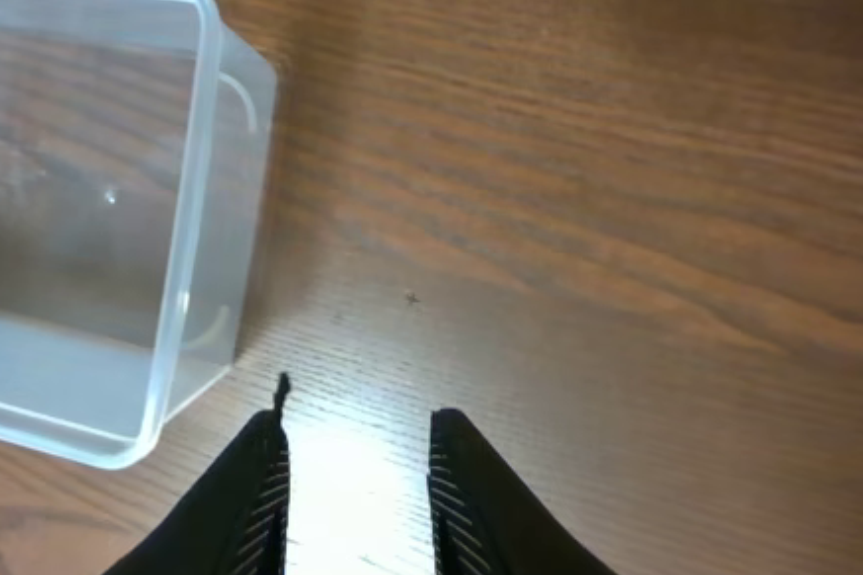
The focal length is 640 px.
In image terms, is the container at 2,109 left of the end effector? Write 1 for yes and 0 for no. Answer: 1
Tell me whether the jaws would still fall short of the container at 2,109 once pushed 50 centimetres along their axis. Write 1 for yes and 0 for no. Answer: 0
